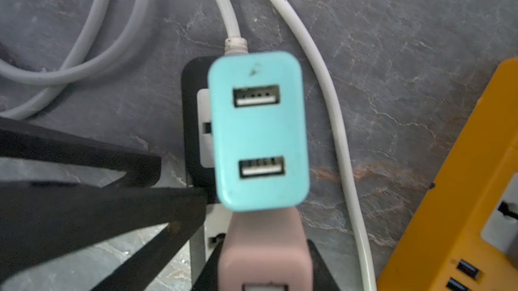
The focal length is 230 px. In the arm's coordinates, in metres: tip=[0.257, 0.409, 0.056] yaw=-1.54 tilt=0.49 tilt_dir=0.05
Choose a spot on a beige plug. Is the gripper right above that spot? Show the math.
Beige plug: at (264, 273)
Where the gripper would land: (260, 254)
Offset right in the image ≈ 0.001 m
Offset up in the image ≈ 0.012 m, ignoring height (the point only appears below the landing spot because of the viewpoint)
Image right, in the arm's axes = (cos(yaw), sin(yaw)) = (cos(-1.54), sin(-1.54)) = (0.031, -1.000)
Image up, in the arm's axes = (-sin(yaw), cos(yaw)) = (1.000, 0.031)
Move = offset right × image right + offset up × image up = 0.001 × (0.031, -1.000) + 0.012 × (1.000, 0.031) = (0.012, -0.001) m
Goal = tip + move = (0.257, 0.409) + (0.012, -0.001) = (0.269, 0.408) m
Length of the move = √(0.012² + (-0.001)²) = 0.012 m
Lined up (within 0.02 m)? 0.012 < 0.02, so yes
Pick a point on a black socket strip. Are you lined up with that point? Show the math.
Black socket strip: at (192, 93)
Where the gripper would land: (260, 254)
Offset right in the image ≈ -0.031 m
Offset up in the image ≈ 0.063 m
Image right, in the arm's axes = (cos(yaw), sin(yaw)) = (cos(-1.54), sin(-1.54)) = (0.031, -1.000)
Image up, in the arm's axes = (-sin(yaw), cos(yaw)) = (1.000, 0.031)
Move = offset right × image right + offset up × image up = -0.031 × (0.031, -1.000) + 0.063 × (1.000, 0.031) = (0.062, 0.033) m
Goal = tip + move = (0.257, 0.409) + (0.062, 0.033) = (0.319, 0.442) m
Length of the move = √(0.062² + 0.033²) = 0.070 m
Lined up (within 0.02 m)? 0.070 ≥ 0.02, so no
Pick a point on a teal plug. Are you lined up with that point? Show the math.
Teal plug: at (259, 129)
Where the gripper would land: (260, 254)
Offset right in the image ≈ 0.000 m
Offset up in the image ≈ 0.048 m
Image right, in the arm's axes = (cos(yaw), sin(yaw)) = (cos(-1.54), sin(-1.54)) = (0.031, -1.000)
Image up, in the arm's axes = (-sin(yaw), cos(yaw)) = (1.000, 0.031)
Move = offset right × image right + offset up × image up = 0.000 × (0.031, -1.000) + 0.048 × (1.000, 0.031) = (0.048, 0.001) m
Goal = tip + move = (0.257, 0.409) + (0.048, 0.001) = (0.305, 0.410) m
Length of the move = √(0.048² + 0.001²) = 0.048 m
Lined up (within 0.02 m)? 0.048 ≥ 0.02, so no
